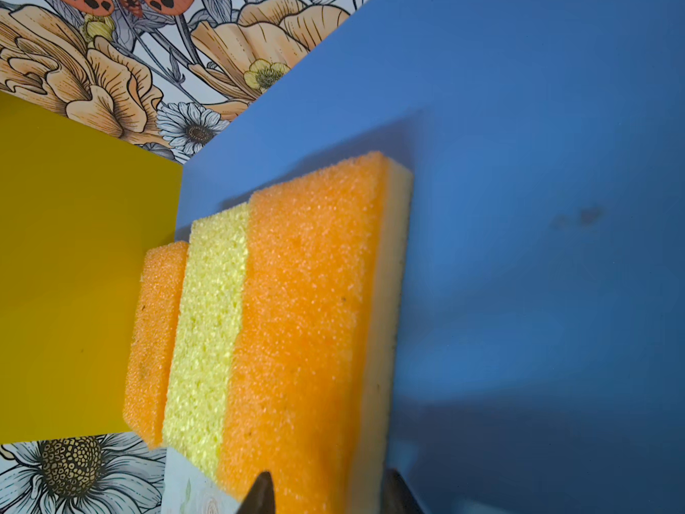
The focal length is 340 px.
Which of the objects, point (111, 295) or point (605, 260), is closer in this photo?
point (605, 260)

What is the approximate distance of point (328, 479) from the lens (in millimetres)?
92

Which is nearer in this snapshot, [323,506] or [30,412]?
[323,506]

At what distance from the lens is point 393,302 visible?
0.109m

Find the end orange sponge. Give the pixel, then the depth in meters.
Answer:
(307,341), 0.110 meters

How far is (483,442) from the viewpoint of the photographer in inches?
3.35

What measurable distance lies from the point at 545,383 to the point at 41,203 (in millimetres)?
285

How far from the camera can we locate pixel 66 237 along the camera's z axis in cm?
22.3

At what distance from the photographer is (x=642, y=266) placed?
7.3 centimetres

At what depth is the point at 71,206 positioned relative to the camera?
229 mm

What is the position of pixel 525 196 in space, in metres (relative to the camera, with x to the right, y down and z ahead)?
(0.047, -0.014, 0.092)

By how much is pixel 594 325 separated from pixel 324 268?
2.78 inches

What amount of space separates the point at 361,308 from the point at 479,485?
52mm

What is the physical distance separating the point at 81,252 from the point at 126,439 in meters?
0.484

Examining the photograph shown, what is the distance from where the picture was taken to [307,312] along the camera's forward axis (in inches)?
4.43

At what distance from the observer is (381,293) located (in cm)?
10.5

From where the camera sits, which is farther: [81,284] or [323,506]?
[81,284]

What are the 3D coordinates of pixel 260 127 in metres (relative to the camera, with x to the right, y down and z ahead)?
(-0.048, -0.068, 0.204)
